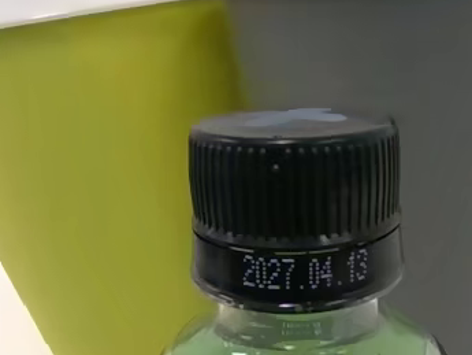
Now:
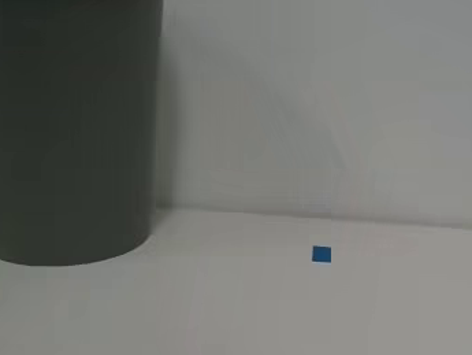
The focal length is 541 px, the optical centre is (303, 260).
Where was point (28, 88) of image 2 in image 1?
[463, 177]
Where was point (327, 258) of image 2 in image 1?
out of view
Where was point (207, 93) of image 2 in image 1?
out of view
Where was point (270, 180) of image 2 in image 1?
out of view
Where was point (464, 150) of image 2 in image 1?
out of view
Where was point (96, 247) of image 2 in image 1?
out of view
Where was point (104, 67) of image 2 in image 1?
out of view
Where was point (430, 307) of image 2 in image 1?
out of view
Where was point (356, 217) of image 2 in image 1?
out of view
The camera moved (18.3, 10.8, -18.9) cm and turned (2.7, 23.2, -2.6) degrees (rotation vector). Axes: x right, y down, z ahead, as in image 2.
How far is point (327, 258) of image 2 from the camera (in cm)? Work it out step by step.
Match in image 1: out of view, so can't triangulate
Depth by eye ≈ 54.3 cm
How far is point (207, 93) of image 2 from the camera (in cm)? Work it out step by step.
Match in image 1: out of view, so can't triangulate
Depth by eye ≈ 57.9 cm
